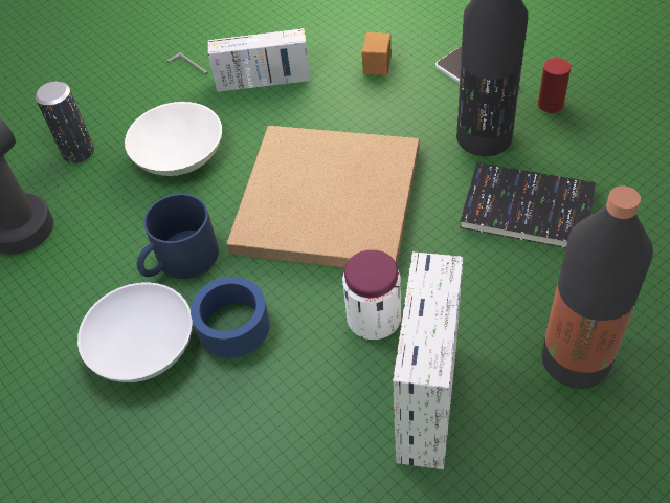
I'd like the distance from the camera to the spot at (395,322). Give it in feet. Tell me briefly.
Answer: Looks like 3.6 feet.
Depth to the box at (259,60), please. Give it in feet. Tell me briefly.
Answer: About 4.6 feet.
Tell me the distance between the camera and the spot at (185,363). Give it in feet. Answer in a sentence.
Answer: The depth is 3.6 feet.
